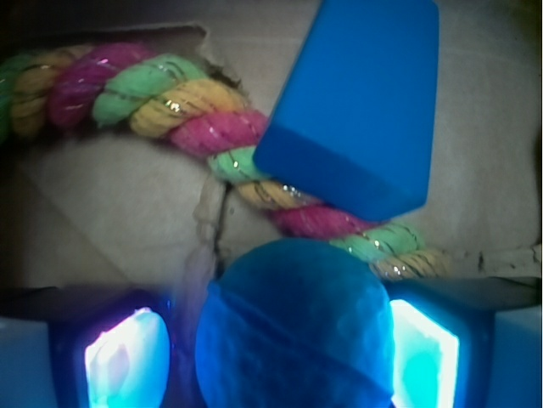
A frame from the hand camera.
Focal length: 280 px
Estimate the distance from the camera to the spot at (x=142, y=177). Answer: 7.1 centimeters.
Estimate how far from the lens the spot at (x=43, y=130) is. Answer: 6.9 centimeters.
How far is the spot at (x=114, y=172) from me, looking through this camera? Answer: 7.1 centimeters.
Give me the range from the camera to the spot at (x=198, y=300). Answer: 6.7 centimeters.
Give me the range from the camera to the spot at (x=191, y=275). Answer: 6.9 centimeters.
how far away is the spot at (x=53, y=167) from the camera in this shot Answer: 6.9 centimeters.
